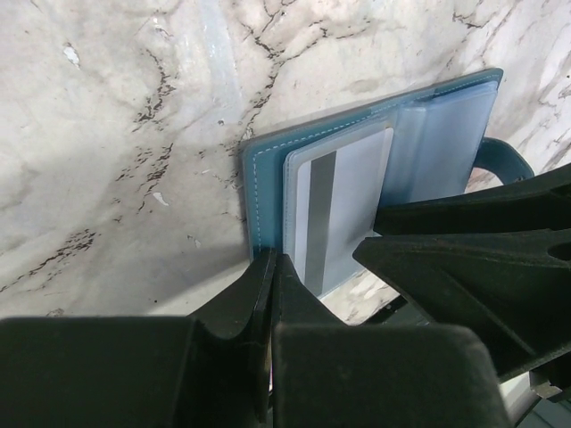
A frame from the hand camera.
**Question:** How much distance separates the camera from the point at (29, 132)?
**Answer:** about 8.4cm

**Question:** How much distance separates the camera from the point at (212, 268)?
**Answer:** about 14.3cm

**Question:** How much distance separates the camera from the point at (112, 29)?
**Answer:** about 8.3cm

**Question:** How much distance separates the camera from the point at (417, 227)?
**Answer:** about 17.5cm

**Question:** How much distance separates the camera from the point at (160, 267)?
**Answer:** about 12.7cm

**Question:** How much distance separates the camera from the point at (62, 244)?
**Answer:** about 10.2cm

